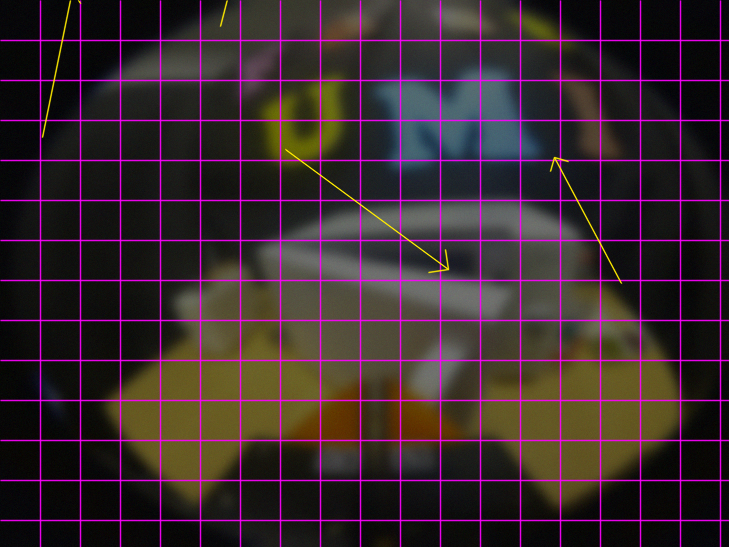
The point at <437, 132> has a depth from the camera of 467 mm.
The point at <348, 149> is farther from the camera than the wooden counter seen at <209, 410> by 252 mm.
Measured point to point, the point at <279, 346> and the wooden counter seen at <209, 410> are 224 mm apart.
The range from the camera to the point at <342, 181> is 620 mm.
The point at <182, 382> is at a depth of 397 mm.
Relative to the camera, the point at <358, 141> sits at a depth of 555 mm.
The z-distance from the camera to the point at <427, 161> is 511 mm.
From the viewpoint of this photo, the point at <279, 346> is 486 mm away.
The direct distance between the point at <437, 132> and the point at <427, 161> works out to 88 mm.
